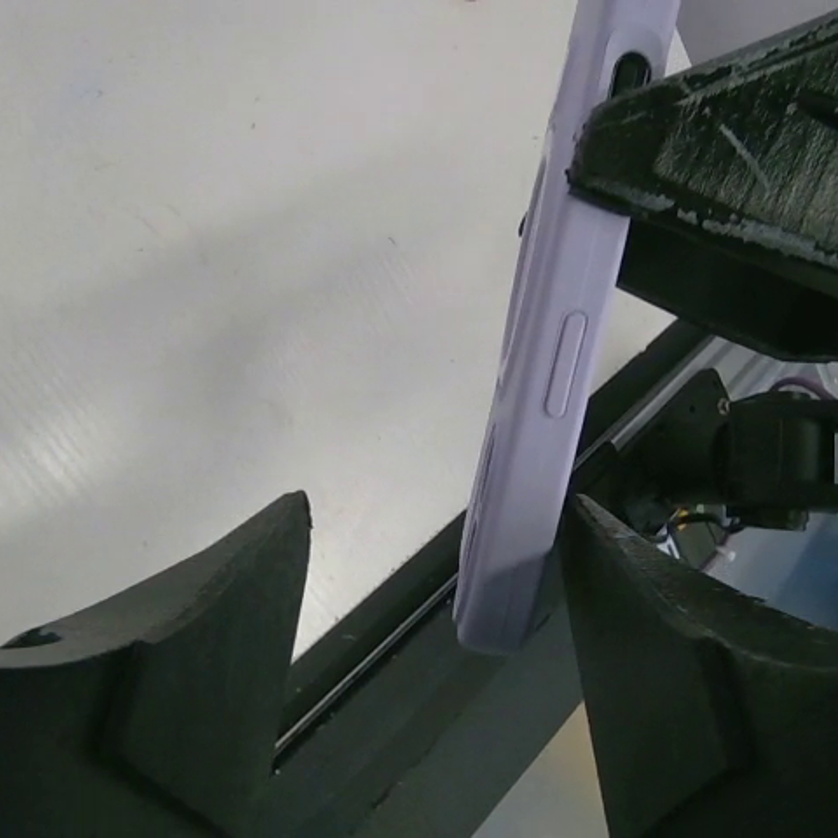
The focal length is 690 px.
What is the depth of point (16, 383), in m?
0.31
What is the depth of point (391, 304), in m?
0.42
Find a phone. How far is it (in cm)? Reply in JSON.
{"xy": [620, 39], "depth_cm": 11.3}
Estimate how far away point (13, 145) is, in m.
0.31
